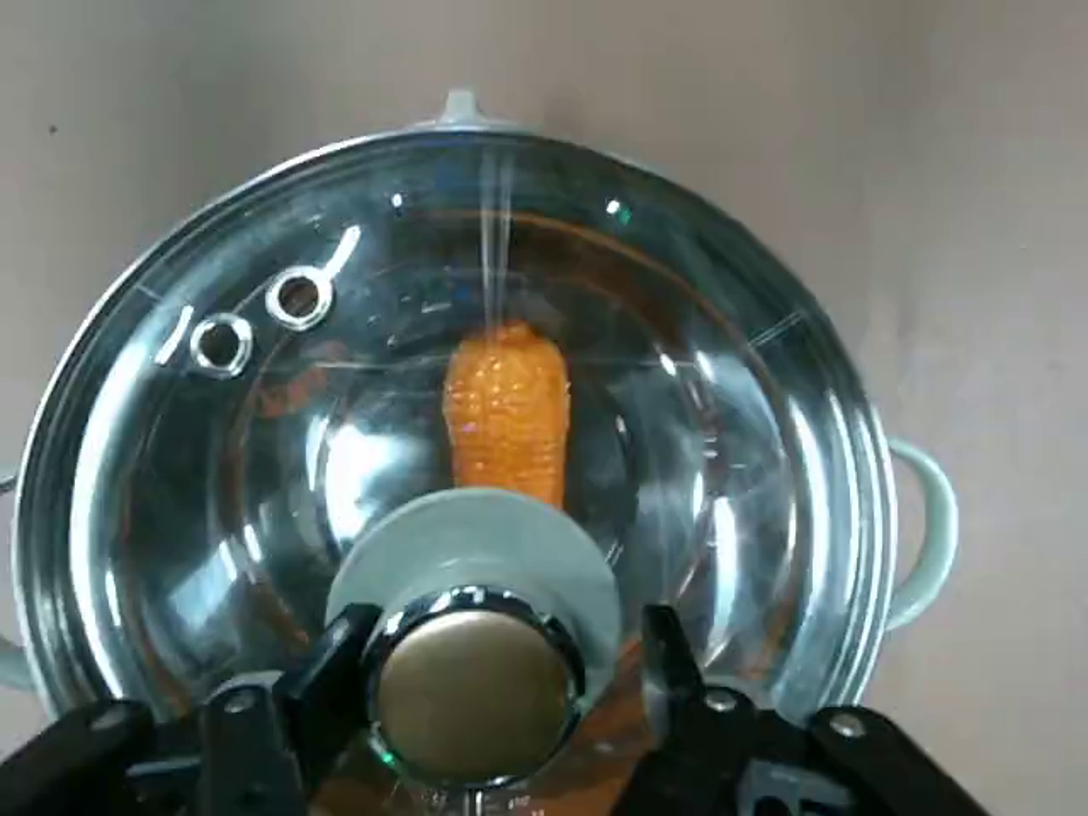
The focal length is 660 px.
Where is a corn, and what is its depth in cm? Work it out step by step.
Pixel: (507, 386)
Edges: (444, 407), (568, 417)
Span in the image = √((568 − 444)² + (417 − 407)²) = 124 px
Real span ≈ 4.4 cm
Distance = focal length × real span / span in the image = 660 × 4.4 / 124 = 23.4 cm
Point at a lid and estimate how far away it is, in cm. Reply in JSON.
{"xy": [262, 391], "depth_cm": 21.3}
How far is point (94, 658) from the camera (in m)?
0.178
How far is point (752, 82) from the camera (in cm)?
29.5
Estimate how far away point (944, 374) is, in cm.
32.4
